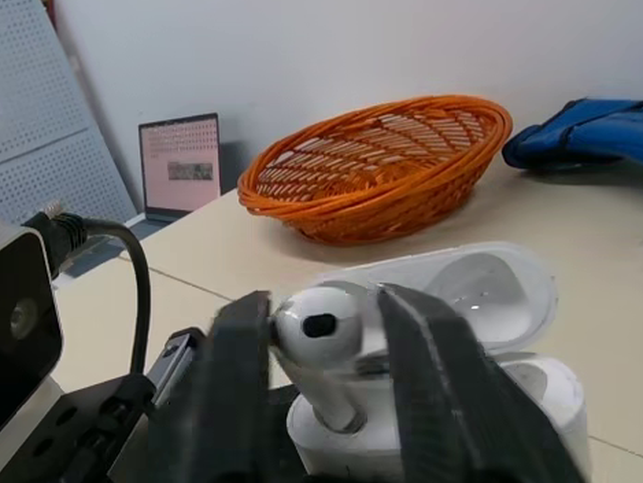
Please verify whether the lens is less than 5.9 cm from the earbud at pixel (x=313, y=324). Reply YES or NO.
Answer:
NO
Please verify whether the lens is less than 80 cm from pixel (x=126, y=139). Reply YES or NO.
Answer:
NO
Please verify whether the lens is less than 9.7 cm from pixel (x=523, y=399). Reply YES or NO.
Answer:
YES
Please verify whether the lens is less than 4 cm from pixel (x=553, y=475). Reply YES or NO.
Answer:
NO
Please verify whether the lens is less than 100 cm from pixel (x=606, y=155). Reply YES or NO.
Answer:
YES
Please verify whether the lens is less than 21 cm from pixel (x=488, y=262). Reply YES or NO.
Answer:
YES
